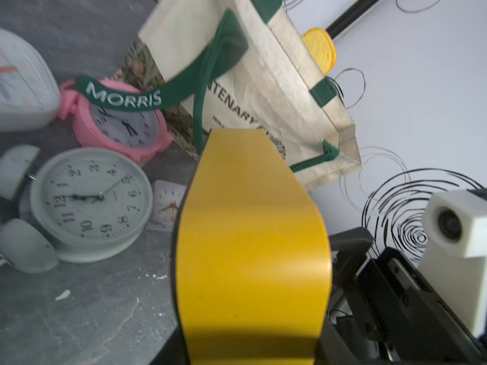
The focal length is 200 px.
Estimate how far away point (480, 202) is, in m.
0.12
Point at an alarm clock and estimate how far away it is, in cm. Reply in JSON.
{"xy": [132, 133], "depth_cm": 28.6}
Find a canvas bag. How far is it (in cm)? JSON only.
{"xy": [274, 93], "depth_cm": 22.2}
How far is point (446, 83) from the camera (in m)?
0.53
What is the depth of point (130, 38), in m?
0.37
